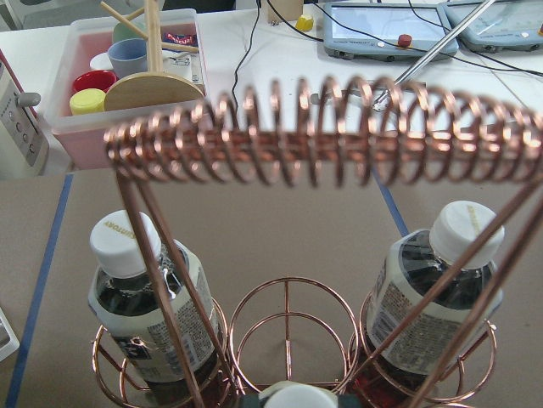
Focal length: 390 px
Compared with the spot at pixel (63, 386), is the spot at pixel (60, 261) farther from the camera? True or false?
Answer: True.
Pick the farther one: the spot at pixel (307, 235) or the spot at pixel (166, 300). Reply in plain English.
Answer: Of the two, the spot at pixel (307, 235) and the spot at pixel (166, 300), the farther is the spot at pixel (307, 235).
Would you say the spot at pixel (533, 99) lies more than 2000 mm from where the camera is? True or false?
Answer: False.
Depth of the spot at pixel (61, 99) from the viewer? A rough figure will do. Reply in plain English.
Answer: The estimated depth of the spot at pixel (61, 99) from the camera is 623 mm.
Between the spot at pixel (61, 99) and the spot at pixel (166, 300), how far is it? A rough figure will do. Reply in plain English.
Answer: A straight line from the spot at pixel (166, 300) to the spot at pixel (61, 99) would be 625 mm long.
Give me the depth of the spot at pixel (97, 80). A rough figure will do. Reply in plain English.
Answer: The depth at the spot at pixel (97, 80) is 692 mm.
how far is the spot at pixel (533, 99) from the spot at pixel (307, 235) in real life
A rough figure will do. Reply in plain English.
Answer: The spot at pixel (307, 235) and the spot at pixel (533, 99) sit about 636 mm from each other.
